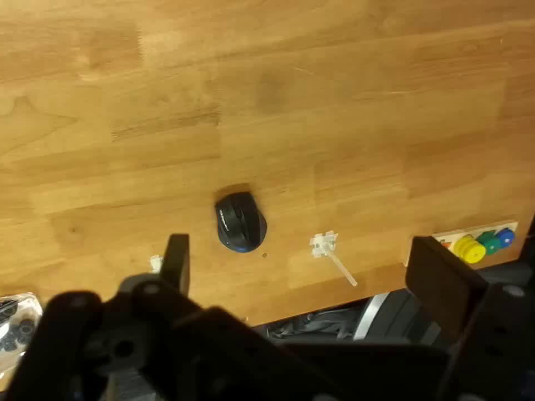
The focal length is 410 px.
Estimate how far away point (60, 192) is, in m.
0.51
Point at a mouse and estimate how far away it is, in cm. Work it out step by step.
Position in the image: (240, 222)
Edges: (216, 226), (264, 218)
Apparent size = √((264 - 216)² + (226 - 218)²) = 49 px
Physical size ≈ 6.9 cm
Depth = focal length · physical size / apparent size = 410 · 6.9 / 49 = 57.7 cm
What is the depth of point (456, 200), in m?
0.68
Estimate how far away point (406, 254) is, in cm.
71.8
